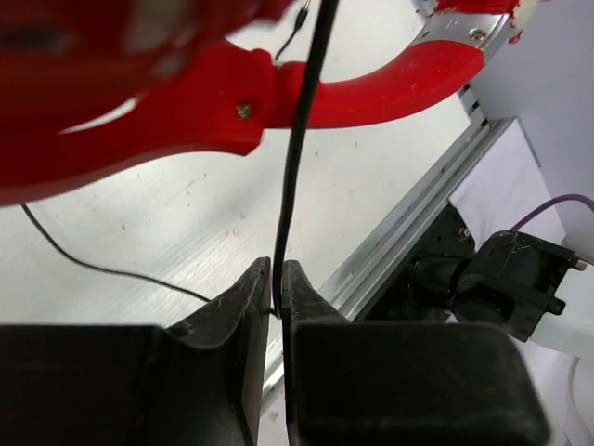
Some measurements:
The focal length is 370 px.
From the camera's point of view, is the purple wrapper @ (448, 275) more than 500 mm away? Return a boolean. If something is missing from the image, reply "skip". skip
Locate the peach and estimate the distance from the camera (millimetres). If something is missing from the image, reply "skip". skip
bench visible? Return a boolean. True
